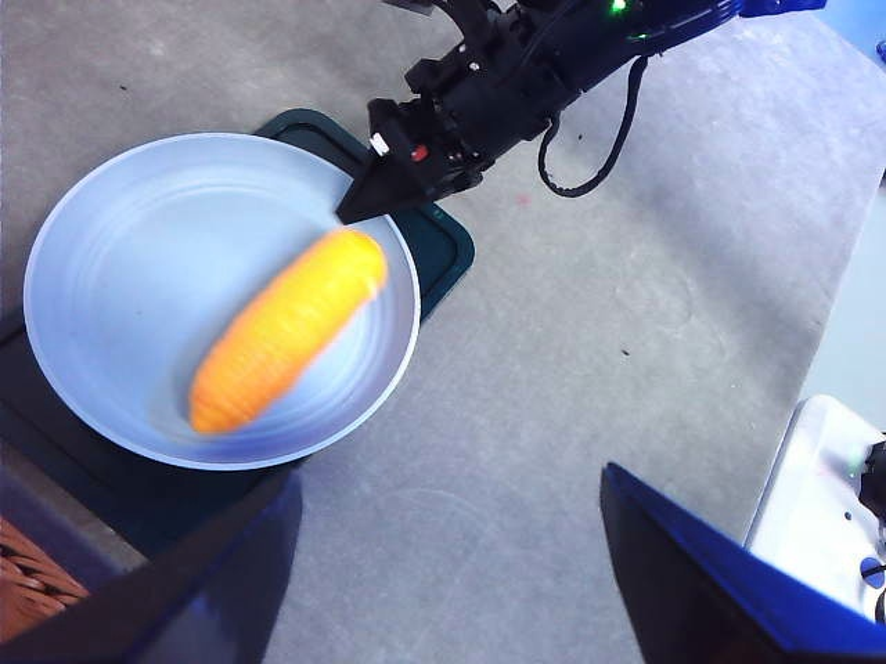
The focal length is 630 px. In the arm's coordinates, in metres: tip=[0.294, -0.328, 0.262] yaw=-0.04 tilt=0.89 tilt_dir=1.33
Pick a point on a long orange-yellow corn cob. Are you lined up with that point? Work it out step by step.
Long orange-yellow corn cob: pixel (274, 338)
Where the gripper would land if lowered vertically: (346, 608)
Gap right in the picture ≈ -0.053 m
Gap up in the picture ≈ 0.122 m
Picture right, in the arm's axes = (cos(yaw), sin(yaw)) = (cos(-0.04), sin(-0.04)) = (0.999, -0.040)
Picture up, in the arm's axes = (-sin(yaw), cos(yaw)) = (0.040, 0.999)
Move = gap right · picture right + gap up · picture up = -0.053 · (0.999, -0.040) + 0.122 · (0.040, 0.999) = (-0.048, 0.124) m
Goal = tip + move = (0.294, -0.328) + (-0.048, 0.124) = (0.246, -0.204) m
Length of the move = √((-0.048)² + 0.124²) = 0.133 m
Lined up (within 0.02 m)? 0.133 ≥ 0.02, so no
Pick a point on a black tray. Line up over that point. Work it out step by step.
Black tray: pixel (152, 501)
Where the gripper would land if lowered vertically: (346, 608)
Gap right in the picture ≈ -0.101 m
Gap up in the picture ≈ 0.046 m
Picture right, in the arm's axes = (cos(yaw), sin(yaw)) = (cos(-0.04), sin(-0.04)) = (0.999, -0.040)
Picture up, in the arm's axes = (-sin(yaw), cos(yaw)) = (0.040, 0.999)
Move = gap right · picture right + gap up · picture up = -0.101 · (0.999, -0.040) + 0.046 · (0.040, 0.999) = (-0.099, 0.050) m
Goal = tip + move = (0.294, -0.328) + (-0.099, 0.050) = (0.195, -0.278) m
Length of the move = √((-0.099)² + 0.050²) = 0.111 m
Lined up to begin with (within 0.02 m)? 0.111 ≥ 0.02, so no
